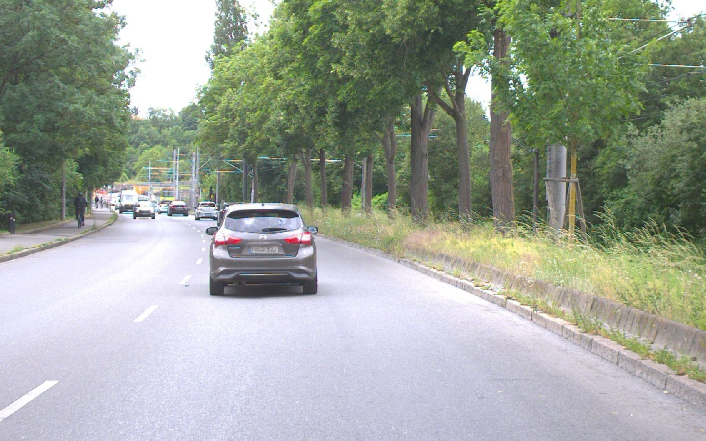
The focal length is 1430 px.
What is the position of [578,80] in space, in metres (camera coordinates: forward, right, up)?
(28.79, 4.55, 2.80)

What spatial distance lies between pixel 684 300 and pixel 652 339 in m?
2.57

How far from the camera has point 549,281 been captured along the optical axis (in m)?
20.5

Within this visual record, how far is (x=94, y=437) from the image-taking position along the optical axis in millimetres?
9173

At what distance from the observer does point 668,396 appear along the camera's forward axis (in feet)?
36.8

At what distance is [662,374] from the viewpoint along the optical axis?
11876 millimetres

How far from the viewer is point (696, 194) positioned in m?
58.8

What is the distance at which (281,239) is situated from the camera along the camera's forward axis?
22.4 meters

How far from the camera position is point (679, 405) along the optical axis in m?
10.7

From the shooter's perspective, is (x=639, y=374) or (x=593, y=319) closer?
(x=639, y=374)

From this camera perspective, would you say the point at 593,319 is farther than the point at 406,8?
No

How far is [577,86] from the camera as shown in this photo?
29.0 meters

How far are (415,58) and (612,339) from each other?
23.6 metres

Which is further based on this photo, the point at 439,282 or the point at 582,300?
the point at 439,282

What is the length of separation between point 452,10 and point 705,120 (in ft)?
85.4

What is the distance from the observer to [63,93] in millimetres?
64025

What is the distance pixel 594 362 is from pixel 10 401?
552 cm

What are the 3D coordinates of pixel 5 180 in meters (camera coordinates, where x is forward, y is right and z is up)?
(51.04, -12.40, 1.44)

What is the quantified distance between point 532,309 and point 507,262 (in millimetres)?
6116

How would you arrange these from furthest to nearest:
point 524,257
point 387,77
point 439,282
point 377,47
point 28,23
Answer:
point 28,23
point 387,77
point 377,47
point 439,282
point 524,257

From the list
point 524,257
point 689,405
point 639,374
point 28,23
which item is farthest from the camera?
point 28,23

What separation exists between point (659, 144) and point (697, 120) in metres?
7.24

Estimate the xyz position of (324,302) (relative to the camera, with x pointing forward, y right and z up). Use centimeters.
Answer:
(2153, -44, -123)
